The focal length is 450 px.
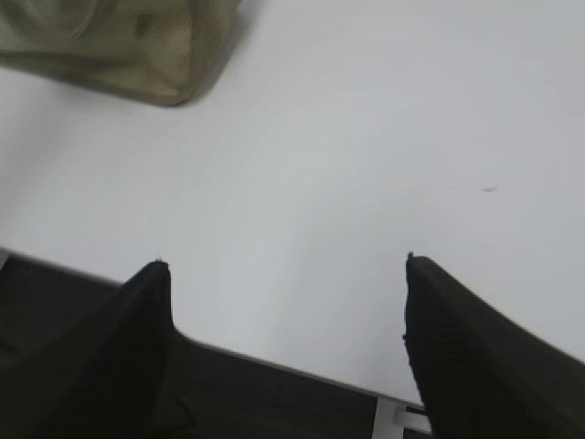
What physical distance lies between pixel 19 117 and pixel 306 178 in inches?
9.89

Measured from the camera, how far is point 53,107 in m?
0.39

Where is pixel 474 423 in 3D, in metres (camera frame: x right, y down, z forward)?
(0.033, 0.040, 0.083)

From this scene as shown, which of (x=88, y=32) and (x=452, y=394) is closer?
(x=452, y=394)

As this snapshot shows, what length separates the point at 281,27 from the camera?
1.377 ft

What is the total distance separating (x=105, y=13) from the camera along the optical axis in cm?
35.3

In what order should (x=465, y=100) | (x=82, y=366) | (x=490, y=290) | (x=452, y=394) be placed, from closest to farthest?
(x=82, y=366)
(x=452, y=394)
(x=490, y=290)
(x=465, y=100)

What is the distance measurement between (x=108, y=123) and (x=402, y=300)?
275 mm

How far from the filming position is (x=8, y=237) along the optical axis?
33.6 centimetres

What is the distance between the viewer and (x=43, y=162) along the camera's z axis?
1.192 feet

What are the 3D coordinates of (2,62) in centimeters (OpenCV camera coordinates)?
(-26.7, -12.8, 41.2)

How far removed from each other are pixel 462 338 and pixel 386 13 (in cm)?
39.6

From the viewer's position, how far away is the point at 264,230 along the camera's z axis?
328 millimetres

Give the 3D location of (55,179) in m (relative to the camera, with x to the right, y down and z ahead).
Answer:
(-0.188, -0.018, 0.356)

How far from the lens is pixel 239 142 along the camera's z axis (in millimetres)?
365

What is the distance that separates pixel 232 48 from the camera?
1.344 ft

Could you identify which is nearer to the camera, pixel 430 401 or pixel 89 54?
pixel 430 401

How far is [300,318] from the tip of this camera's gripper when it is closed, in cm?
18.4

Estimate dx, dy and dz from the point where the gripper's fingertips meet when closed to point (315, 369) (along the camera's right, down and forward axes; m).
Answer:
(0.015, 0.079, 0.163)

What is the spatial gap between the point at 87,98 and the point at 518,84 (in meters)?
0.37

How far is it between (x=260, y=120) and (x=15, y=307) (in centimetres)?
95.7

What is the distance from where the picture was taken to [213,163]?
0.36m

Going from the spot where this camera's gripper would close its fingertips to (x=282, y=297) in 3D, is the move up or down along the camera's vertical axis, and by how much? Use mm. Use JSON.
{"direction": "down", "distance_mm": 39}

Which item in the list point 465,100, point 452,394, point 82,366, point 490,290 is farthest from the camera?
point 465,100

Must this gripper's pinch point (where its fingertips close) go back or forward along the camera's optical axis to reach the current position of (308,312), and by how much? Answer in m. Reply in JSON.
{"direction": "forward", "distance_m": 0.178}

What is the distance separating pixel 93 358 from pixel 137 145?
1.034 feet

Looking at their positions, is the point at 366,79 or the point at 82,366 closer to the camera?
the point at 82,366
